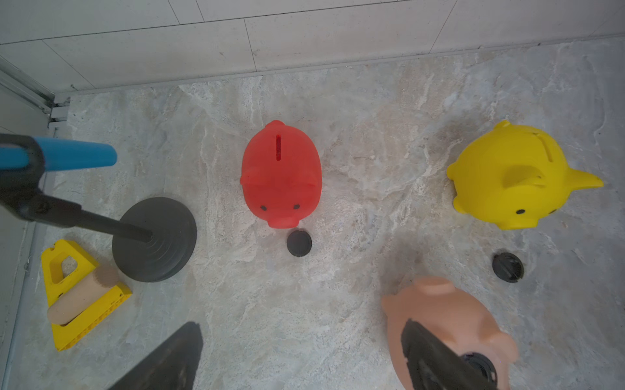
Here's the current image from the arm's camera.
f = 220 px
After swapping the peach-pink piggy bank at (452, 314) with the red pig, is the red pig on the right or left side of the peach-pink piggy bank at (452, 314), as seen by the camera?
right
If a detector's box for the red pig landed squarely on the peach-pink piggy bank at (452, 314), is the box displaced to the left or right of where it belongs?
right
